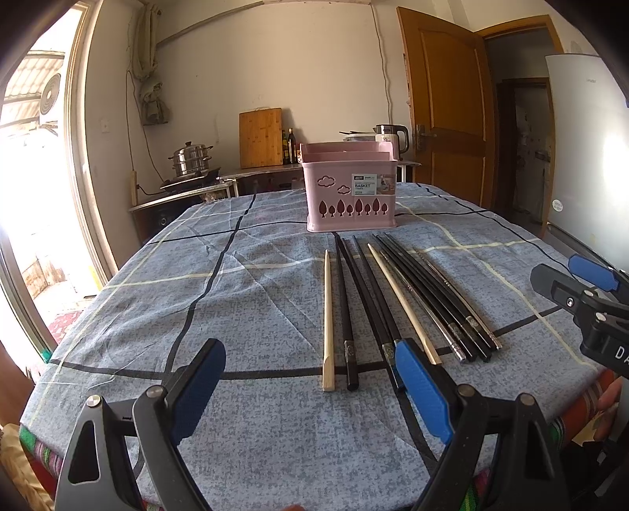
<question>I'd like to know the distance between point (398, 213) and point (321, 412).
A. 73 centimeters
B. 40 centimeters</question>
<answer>B</answer>
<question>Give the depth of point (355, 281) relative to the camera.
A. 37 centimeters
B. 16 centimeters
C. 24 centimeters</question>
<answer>C</answer>
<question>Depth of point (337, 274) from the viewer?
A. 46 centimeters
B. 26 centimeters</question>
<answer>B</answer>
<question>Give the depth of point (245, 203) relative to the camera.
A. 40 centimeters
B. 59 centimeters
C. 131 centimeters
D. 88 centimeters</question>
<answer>B</answer>
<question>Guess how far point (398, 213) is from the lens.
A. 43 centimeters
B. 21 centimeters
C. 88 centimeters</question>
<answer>A</answer>
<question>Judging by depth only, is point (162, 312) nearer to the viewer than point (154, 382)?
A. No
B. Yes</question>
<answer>A</answer>
